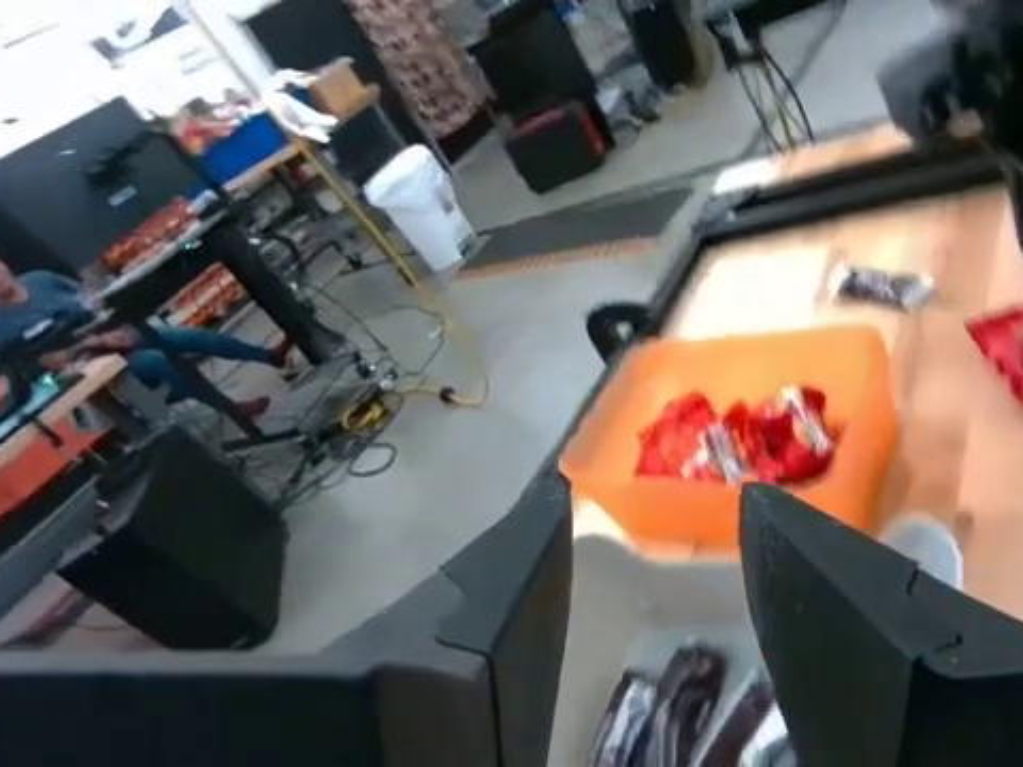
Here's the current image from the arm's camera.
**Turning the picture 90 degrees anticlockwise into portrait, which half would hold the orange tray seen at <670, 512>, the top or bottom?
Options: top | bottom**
top

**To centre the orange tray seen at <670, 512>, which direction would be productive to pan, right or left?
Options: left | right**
right

